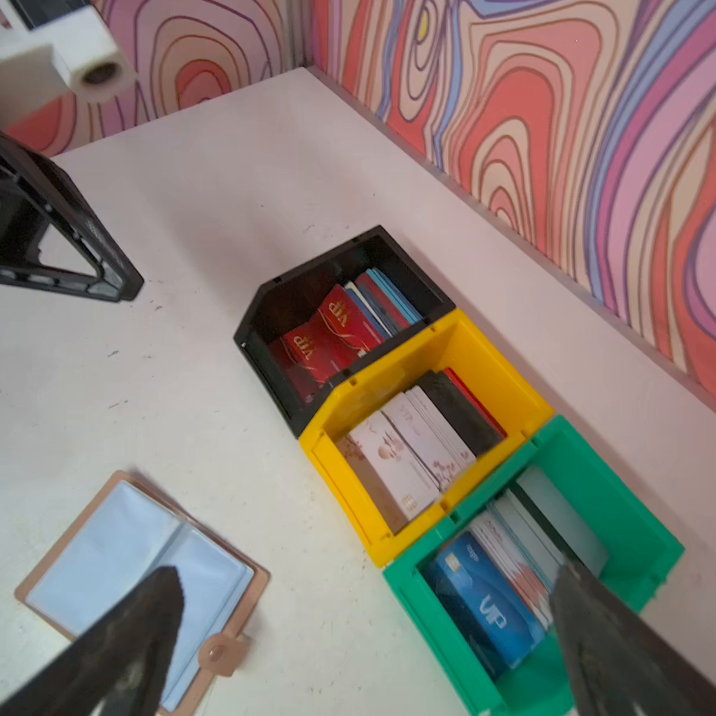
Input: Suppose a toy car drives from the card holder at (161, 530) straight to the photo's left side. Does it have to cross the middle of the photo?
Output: no
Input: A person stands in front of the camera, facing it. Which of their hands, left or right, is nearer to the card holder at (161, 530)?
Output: right
